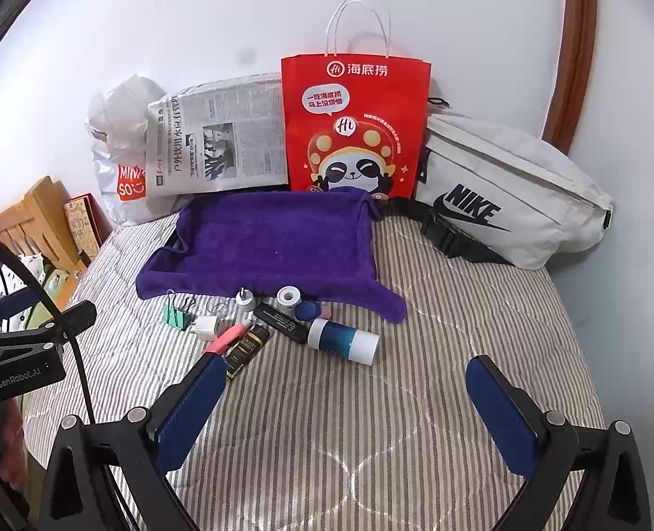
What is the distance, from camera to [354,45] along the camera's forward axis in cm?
39.4

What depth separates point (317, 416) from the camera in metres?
0.263

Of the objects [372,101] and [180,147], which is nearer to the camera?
[372,101]

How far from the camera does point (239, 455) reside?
0.231m

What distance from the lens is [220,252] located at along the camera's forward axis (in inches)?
17.26

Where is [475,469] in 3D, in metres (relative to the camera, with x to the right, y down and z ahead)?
(0.149, 0.210, 0.202)

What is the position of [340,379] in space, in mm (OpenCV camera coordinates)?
(14, 125, 293)

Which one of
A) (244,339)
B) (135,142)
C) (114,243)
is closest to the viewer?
(244,339)

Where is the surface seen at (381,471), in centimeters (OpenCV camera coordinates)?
(5.0, 20.0, 21.7)

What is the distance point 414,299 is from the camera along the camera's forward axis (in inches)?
14.39

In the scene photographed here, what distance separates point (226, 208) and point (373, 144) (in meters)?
0.290

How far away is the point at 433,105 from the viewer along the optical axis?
0.415 metres

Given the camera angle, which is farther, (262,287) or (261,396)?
(262,287)

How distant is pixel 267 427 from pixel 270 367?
0.238 feet

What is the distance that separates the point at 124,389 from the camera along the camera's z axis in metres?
0.275

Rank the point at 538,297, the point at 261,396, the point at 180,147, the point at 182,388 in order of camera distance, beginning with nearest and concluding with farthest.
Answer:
1. the point at 182,388
2. the point at 261,396
3. the point at 538,297
4. the point at 180,147

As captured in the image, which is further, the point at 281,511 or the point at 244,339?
the point at 244,339

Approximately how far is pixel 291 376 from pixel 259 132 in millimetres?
390

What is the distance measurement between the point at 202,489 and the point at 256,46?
66.9 centimetres

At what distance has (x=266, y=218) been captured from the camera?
494mm

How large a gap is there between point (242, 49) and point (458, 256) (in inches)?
21.71

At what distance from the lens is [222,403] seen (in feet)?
0.894

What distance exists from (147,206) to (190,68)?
0.984 ft
